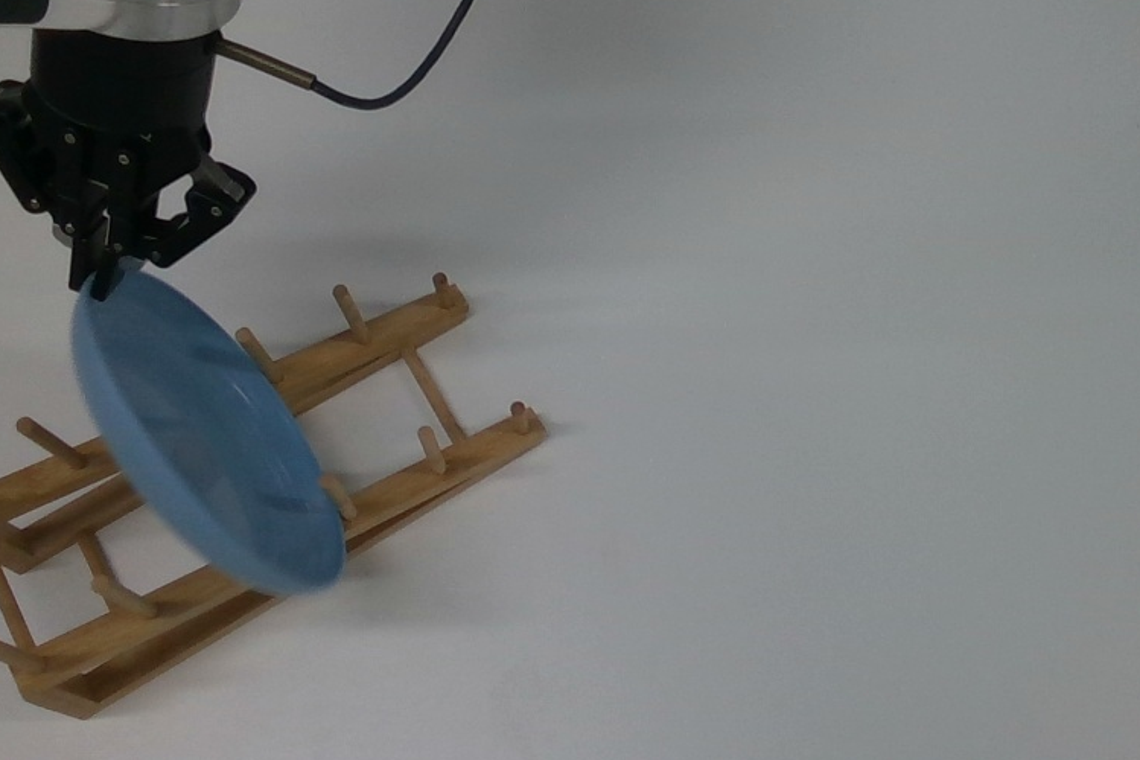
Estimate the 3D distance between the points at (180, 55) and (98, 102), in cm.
4.0
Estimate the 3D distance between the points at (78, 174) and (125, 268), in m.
0.063
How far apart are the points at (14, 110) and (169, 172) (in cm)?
7.9
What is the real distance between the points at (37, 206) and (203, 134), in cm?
9.5
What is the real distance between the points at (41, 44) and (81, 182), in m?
0.084
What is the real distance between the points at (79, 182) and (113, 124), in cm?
6.6
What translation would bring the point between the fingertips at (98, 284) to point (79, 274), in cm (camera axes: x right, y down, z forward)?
-0.4, -0.5, -1.2
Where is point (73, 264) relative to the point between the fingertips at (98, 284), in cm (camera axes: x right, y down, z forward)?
-0.3, -1.0, -2.1
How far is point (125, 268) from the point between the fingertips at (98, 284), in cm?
3.1
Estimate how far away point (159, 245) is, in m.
0.645
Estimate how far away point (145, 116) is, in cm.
58.0
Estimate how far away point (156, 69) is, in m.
0.566
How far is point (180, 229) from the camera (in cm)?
63.7
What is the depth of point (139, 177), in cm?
62.2
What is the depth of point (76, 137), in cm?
60.7
